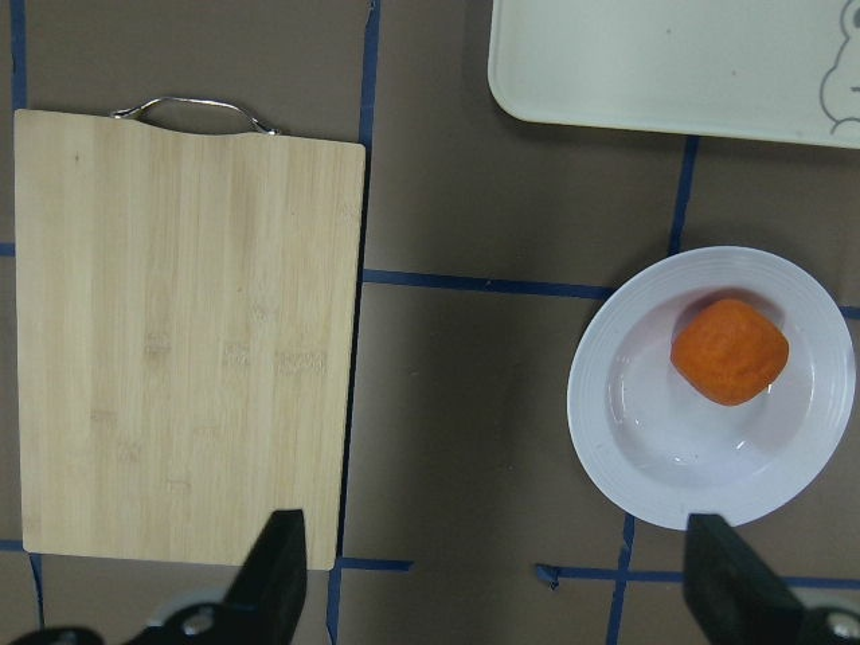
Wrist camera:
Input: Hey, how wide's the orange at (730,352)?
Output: ~6.8 centimetres
